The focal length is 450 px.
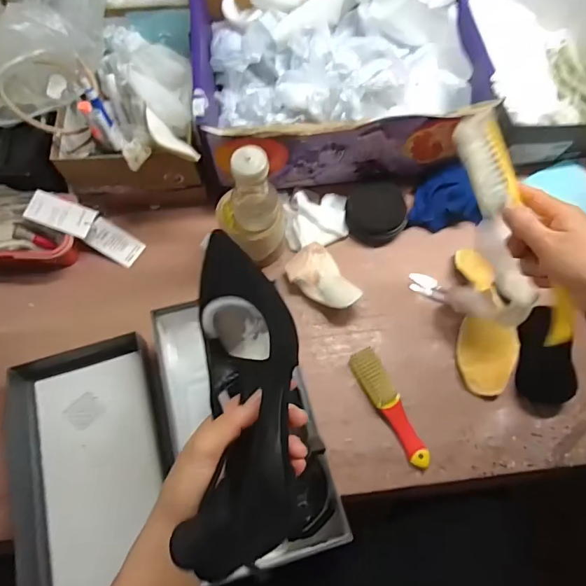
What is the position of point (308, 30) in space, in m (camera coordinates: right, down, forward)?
(0.024, -0.374, 0.638)

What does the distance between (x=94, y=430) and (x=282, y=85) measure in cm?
50.5

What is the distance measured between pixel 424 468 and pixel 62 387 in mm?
467

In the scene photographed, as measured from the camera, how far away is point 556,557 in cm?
110.0

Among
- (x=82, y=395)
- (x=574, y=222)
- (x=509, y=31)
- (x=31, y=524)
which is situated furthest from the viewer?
(x=509, y=31)

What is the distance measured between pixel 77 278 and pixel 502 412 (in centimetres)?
60.7

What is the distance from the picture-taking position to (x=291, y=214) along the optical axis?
65.7 centimetres

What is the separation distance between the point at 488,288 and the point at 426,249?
108 mm

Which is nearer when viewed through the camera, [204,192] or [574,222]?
[574,222]

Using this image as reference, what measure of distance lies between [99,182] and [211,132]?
0.19 meters

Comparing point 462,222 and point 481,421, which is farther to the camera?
point 462,222

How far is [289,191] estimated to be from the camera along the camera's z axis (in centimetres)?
69.5

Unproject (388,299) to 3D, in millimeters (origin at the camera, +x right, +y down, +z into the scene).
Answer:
(135, 9, 622)

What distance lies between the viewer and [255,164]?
1.605ft

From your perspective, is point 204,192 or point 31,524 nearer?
point 31,524

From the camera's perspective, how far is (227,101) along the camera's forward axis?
0.68 metres

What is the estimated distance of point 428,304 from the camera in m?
0.61

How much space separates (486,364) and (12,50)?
2.326 ft

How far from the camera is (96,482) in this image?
1.779 feet

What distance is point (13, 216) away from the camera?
24.74 inches

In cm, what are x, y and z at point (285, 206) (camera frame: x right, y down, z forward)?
(-0.9, -12.9, 66.5)

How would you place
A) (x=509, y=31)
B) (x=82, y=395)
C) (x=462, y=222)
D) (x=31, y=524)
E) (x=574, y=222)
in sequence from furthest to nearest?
(x=509, y=31)
(x=462, y=222)
(x=82, y=395)
(x=31, y=524)
(x=574, y=222)

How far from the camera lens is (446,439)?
547 millimetres
